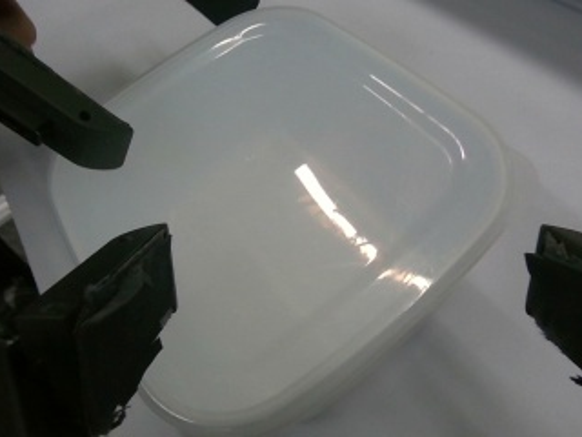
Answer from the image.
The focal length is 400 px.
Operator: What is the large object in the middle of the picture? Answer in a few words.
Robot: A plastic container
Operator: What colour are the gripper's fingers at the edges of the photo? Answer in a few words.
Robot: Dark green or black
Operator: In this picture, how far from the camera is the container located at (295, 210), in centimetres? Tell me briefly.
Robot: It's roughly 18.3 centimetres from the lens.
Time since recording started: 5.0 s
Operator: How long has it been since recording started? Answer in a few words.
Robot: 5.0 s
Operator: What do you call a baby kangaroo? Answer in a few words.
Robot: A joey
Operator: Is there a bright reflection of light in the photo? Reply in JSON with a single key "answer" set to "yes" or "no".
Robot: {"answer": "yes"}
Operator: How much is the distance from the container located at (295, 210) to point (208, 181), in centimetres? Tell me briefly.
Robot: I get 4.9 centimetres.
